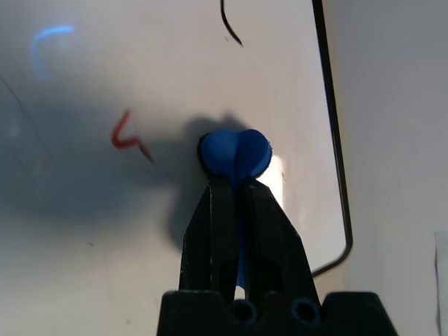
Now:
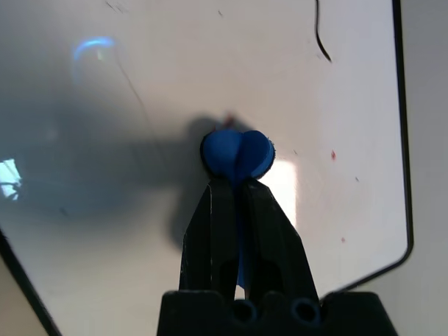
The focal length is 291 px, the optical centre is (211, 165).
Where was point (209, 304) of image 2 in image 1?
on the gripper
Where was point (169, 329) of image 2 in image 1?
on the gripper
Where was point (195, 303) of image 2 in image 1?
on the gripper
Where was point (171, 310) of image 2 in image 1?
on the gripper
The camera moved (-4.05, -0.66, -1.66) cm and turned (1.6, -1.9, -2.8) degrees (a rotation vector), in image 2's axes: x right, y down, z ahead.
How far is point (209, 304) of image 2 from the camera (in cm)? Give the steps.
Same point in image 1: it moves with the camera, so can't triangulate
Estimated depth: about 6.0 cm
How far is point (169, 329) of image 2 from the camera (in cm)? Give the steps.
Same point in image 1: it moves with the camera, so can't triangulate
Estimated depth: about 5.7 cm
